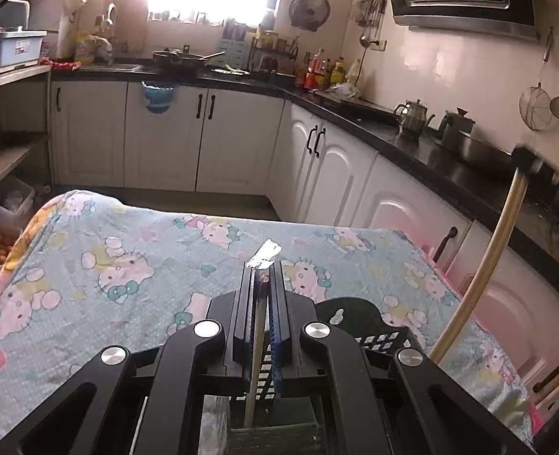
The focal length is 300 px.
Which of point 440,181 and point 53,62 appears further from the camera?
point 53,62

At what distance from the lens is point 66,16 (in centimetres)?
107.2

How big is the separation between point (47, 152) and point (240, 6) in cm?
156.8

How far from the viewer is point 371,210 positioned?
0.888 m

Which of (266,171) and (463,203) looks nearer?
(463,203)

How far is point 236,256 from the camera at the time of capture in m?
0.489

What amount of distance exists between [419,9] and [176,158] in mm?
1513

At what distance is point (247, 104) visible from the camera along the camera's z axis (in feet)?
4.741

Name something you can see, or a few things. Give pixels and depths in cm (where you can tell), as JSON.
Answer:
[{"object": "black slotted basket", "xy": [378, 335]}, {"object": "long curved tan handle", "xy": [484, 259]}, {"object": "table", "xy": [106, 279], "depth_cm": 36.4}]

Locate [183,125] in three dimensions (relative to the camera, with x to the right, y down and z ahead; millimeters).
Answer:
(-487, -515, 1403)

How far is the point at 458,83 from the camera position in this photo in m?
1.050

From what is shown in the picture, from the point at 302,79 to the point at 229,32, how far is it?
59.8 cm

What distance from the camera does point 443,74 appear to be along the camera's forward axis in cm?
112.2

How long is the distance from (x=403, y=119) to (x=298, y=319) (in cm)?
112.6

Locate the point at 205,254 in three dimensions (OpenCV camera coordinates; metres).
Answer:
(-0.119, 0.045, 0.470)

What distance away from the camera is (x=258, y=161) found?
1.653 meters

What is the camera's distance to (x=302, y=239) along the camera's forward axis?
22.84 inches

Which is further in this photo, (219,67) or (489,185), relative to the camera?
(219,67)
